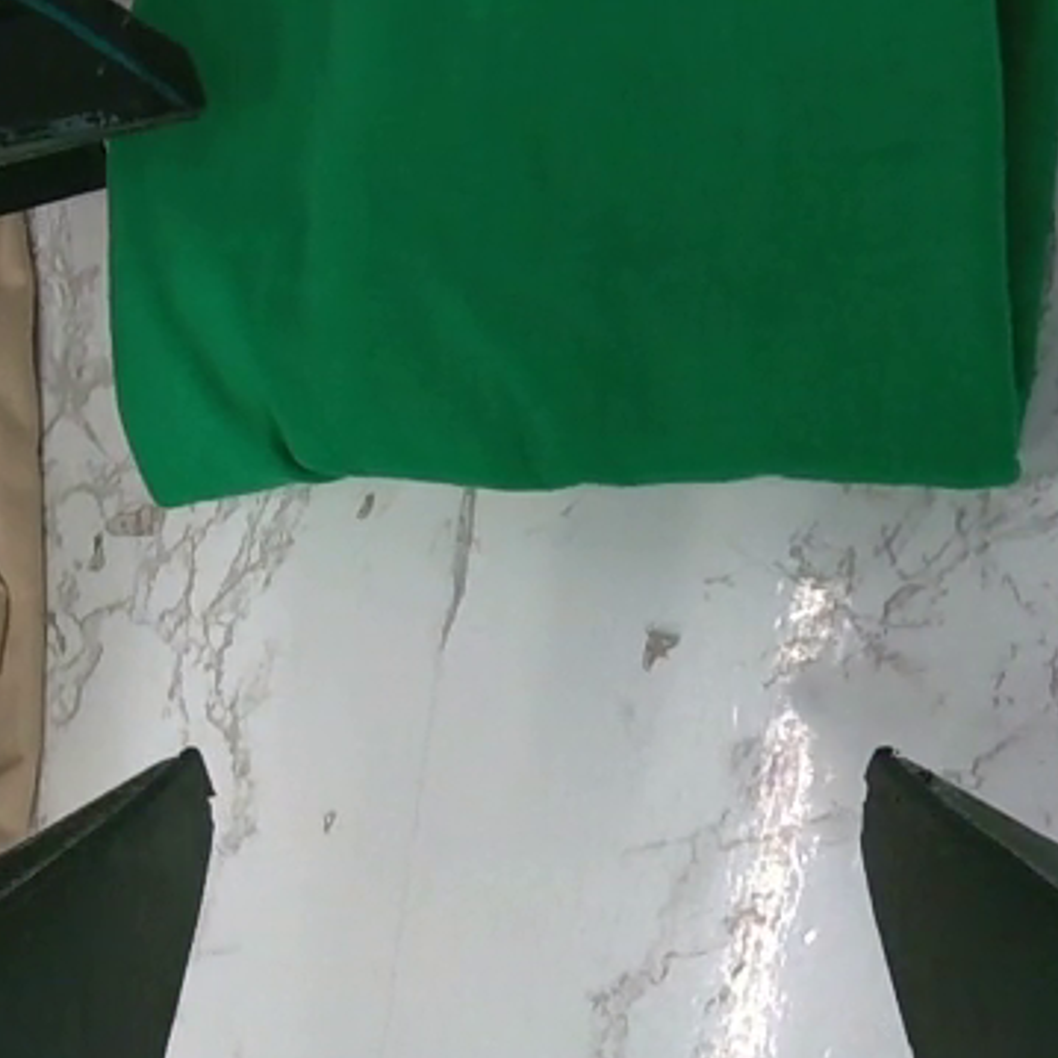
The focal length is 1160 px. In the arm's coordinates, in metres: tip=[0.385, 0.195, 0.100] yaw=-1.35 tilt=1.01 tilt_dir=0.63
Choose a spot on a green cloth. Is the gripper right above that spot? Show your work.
Green cloth: pixel (576, 198)
Going straight down, the gripper lands at: (781, 743)
Error right in the image: about -0.022 m
Error up in the image: about 0.098 m
Image right, in the arm's axes = (cos(yaw), sin(yaw)) = (cos(-1.35), sin(-1.35)) = (0.219, -0.976)
Image up, in the arm's axes = (-sin(yaw), cos(yaw)) = (0.976, 0.219)
Move = error right * image right + error up * image up = -0.022 * (0.219, -0.976) + 0.098 * (0.976, 0.219) = (0.091, 0.043) m
New position = tip + move = (0.385, 0.195) + (0.091, 0.043) = (0.476, 0.238) m
Length of the move = sqrt(0.091^2 + 0.043^2) = 0.101 m
Lined up (within 0.02 m)? 0.101 >= 0.02, so no
